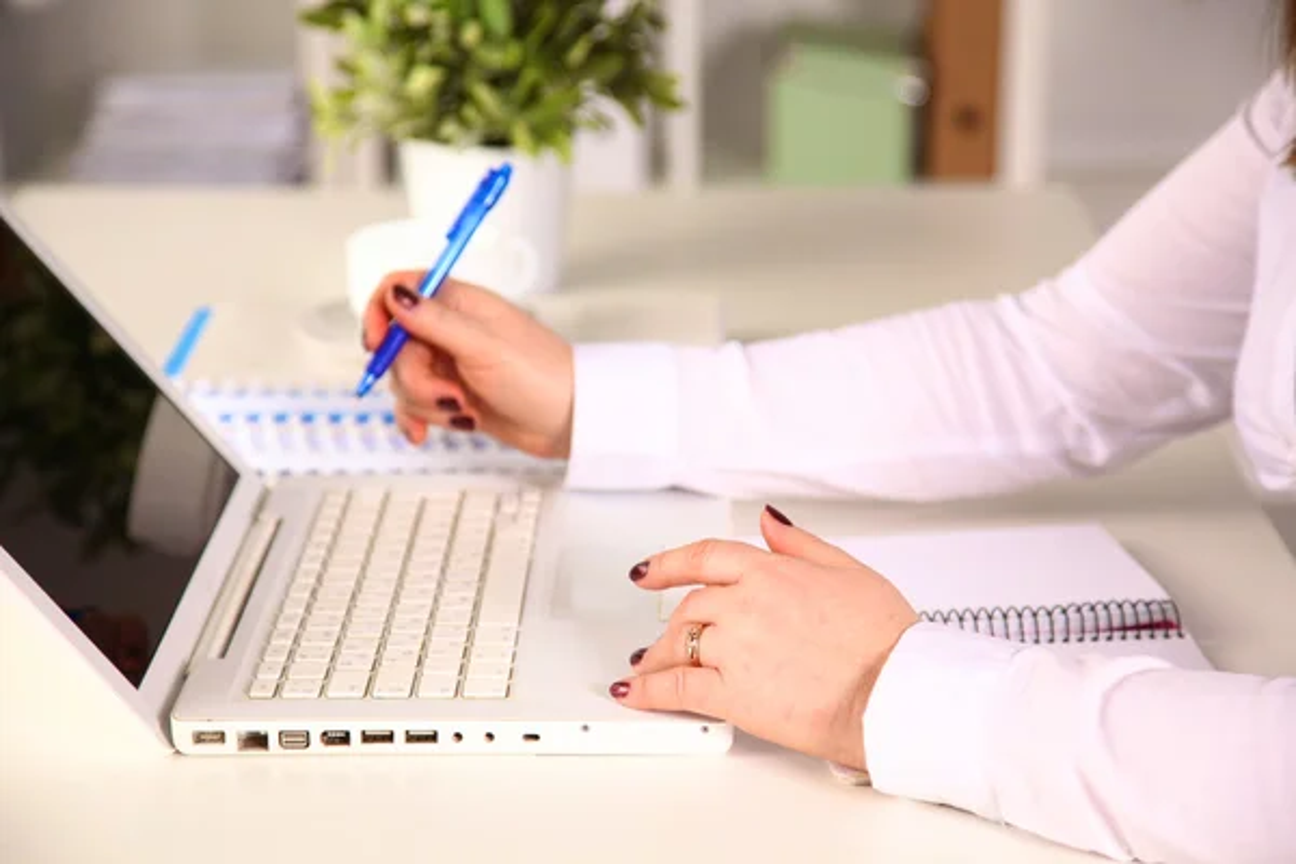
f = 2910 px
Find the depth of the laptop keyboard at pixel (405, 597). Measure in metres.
approximately 1.335 m
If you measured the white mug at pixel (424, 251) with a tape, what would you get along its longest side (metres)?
approximately 0.107 m
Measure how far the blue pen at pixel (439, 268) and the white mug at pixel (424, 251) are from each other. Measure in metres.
approximately 0.149 m
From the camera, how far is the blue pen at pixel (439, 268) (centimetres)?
approximately 146.0 cm
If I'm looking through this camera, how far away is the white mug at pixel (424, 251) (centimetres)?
approximately 160.7 cm
